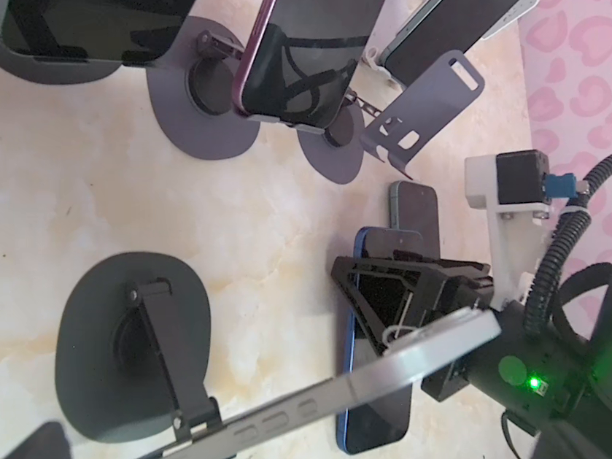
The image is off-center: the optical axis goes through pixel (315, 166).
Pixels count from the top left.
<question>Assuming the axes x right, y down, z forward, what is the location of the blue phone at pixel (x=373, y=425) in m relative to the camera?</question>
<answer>[0.054, 0.173, 0.356]</answer>
